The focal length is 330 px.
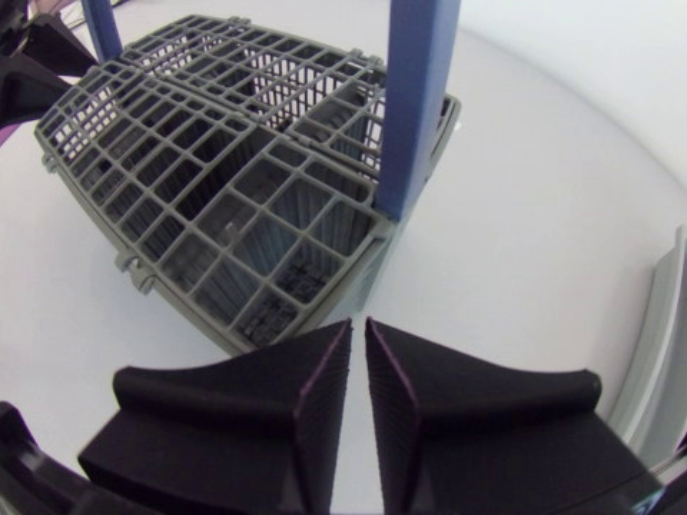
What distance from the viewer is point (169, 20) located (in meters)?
0.414

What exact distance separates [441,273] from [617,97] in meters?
0.467

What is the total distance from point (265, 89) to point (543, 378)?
152 millimetres

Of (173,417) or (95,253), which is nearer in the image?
(173,417)

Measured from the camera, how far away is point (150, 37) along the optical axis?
0.533 ft

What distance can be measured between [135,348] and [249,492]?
217 millimetres

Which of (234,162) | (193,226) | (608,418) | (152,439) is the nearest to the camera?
(152,439)

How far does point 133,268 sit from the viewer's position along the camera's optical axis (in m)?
0.099

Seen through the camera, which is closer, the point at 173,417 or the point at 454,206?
the point at 173,417

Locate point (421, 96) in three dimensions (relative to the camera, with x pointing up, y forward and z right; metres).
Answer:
(0.036, 0.066, 0.017)

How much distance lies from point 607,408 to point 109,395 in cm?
38.8

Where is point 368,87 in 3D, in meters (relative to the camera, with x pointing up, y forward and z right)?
(0.083, 0.144, 0.012)

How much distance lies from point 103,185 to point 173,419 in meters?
0.132

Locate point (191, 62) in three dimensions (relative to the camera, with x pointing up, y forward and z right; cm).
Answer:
(11.4, 15.3, -9.3)

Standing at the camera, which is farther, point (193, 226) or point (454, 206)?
point (454, 206)

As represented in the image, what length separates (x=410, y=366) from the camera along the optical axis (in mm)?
57

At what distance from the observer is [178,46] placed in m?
0.160

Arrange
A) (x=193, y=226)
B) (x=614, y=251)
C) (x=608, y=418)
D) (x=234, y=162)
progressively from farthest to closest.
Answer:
(x=614, y=251)
(x=608, y=418)
(x=234, y=162)
(x=193, y=226)

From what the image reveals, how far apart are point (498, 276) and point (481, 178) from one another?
0.099 meters

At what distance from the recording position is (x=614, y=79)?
1.044 ft

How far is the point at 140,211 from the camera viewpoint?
0.114m

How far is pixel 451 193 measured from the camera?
26.5 cm

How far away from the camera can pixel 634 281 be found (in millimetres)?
237
